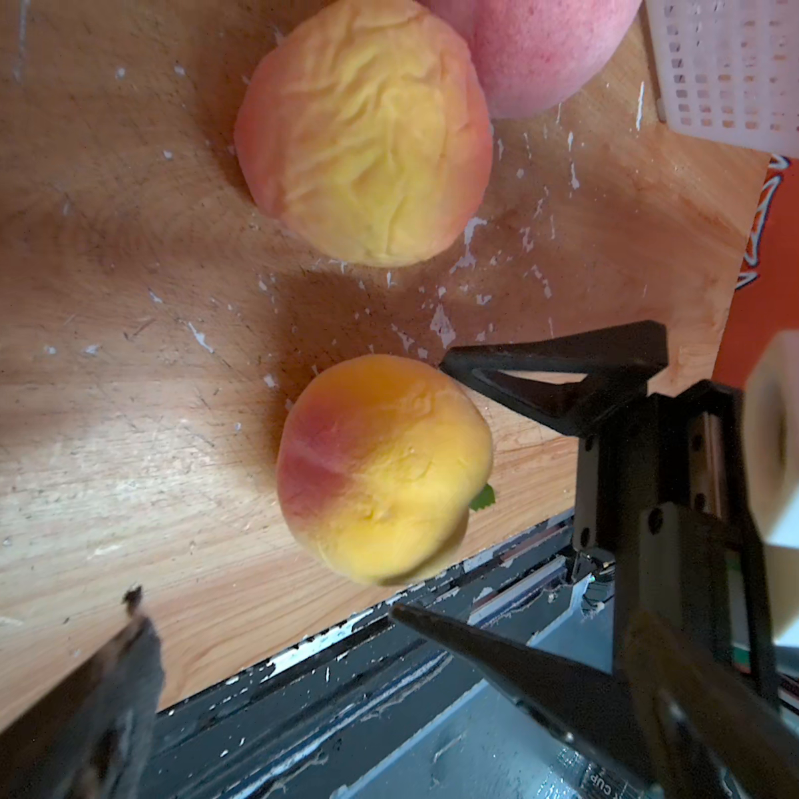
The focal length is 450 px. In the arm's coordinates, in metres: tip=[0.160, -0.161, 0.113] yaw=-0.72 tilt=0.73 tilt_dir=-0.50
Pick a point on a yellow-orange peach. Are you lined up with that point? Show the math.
Yellow-orange peach: at (381, 472)
Where the gripper would land if lowered straight down: (204, 467)
Error right in the image ≈ 0.032 m
Error up in the image ≈ 0.012 m
Image right, in the arm's axes = (cos(yaw), sin(yaw)) = (cos(-0.72), sin(-0.72)) = (0.752, -0.659)
Image up, in the arm's axes = (-sin(yaw), cos(yaw)) = (0.659, 0.752)
Move = error right * image right + error up * image up = 0.032 * (0.752, -0.659) + 0.012 * (0.659, 0.752) = (0.032, -0.012) m
Target = tip + move = (0.160, -0.161) + (0.032, -0.012) = (0.192, -0.173) m
Distance to move = sqrt(0.032^2 + (-0.012)^2) = 0.034 m
Lined up (within 0.02 m)? 0.034 >= 0.02, so no
